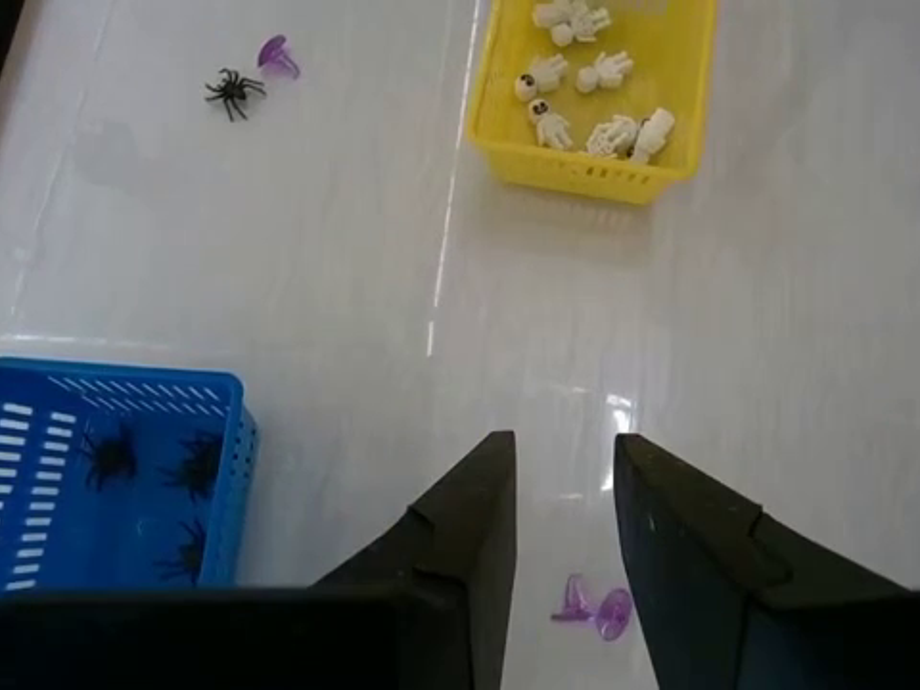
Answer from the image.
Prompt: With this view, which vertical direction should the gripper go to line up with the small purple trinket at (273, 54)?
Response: Up

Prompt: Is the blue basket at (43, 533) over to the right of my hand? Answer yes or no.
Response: No

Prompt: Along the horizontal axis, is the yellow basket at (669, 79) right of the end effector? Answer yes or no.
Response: Yes

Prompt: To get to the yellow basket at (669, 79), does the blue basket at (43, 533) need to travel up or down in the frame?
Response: Up

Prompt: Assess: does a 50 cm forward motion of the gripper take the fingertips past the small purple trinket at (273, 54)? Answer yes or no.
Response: Yes

